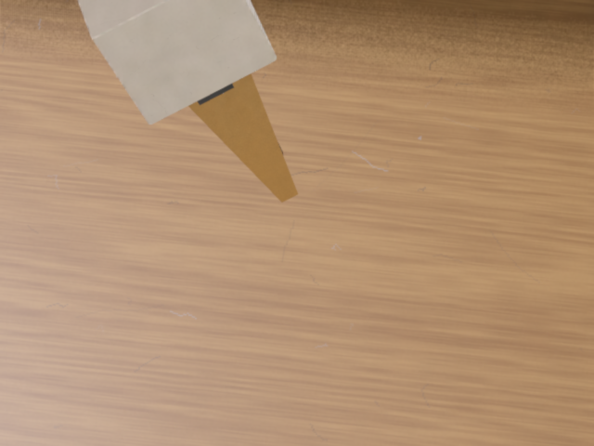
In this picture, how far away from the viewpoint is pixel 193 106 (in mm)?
612

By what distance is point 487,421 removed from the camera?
795 millimetres

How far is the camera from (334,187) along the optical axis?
2.879 ft

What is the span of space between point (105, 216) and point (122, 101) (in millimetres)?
72

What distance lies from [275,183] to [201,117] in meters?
0.059

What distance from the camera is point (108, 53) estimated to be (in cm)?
55.5

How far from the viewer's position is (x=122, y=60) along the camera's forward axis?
0.558 metres

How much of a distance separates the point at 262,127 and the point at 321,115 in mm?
271

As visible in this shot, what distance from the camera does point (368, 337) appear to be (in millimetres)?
822

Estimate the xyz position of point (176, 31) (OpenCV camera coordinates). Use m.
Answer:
(-0.036, -0.057, 0.557)

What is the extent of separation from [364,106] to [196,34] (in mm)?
356

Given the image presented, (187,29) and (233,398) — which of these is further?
(233,398)

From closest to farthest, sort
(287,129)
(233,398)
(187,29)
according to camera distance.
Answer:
(187,29), (233,398), (287,129)

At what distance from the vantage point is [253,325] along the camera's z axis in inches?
32.51

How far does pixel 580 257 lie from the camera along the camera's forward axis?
0.853 meters

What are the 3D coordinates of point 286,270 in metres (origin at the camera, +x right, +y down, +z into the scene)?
(-0.005, 0.022, 0.845)

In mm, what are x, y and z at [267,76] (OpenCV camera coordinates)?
(-14, -72, 922)

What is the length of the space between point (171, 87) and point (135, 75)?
0.013 m

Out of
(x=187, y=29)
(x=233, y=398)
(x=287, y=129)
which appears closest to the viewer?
(x=187, y=29)

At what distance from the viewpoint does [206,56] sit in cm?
56.7

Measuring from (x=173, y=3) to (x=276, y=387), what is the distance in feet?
0.953

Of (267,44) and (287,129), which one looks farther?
(287,129)
